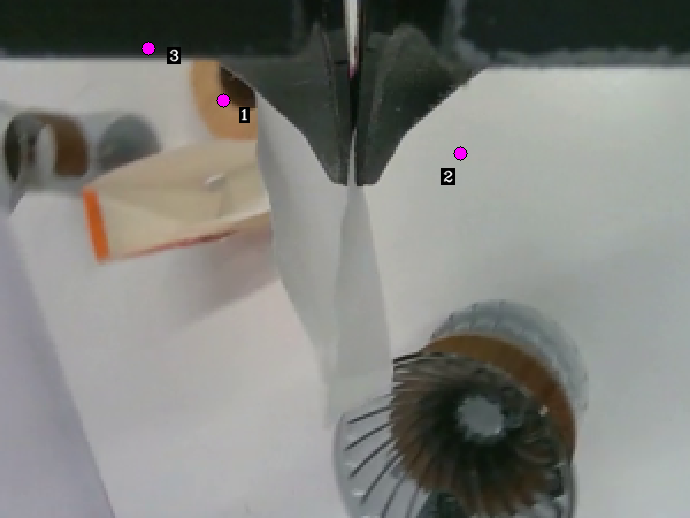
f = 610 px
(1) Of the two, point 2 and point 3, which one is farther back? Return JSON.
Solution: {"value": "point 2"}
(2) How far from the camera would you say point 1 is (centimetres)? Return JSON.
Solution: {"value_cm": 48.0}
